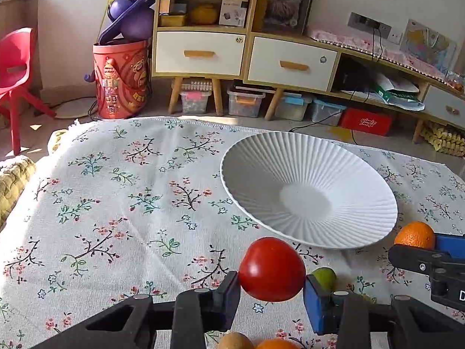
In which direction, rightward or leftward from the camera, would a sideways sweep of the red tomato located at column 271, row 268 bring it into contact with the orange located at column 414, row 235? rightward
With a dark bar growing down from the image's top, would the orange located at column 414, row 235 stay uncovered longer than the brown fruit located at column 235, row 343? no
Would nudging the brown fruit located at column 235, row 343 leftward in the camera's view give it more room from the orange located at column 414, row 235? yes
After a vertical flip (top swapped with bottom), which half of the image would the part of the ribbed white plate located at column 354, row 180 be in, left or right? right
